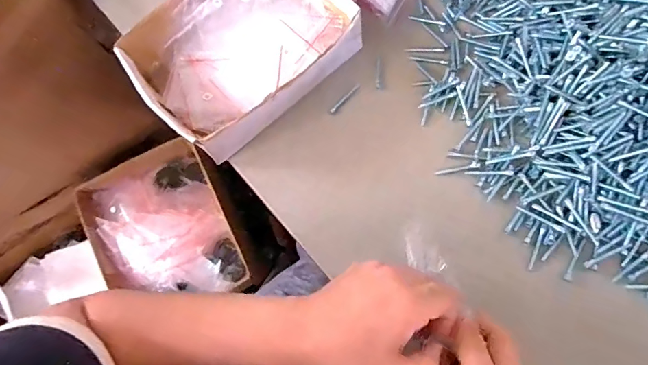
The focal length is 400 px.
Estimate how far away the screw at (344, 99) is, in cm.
46.5
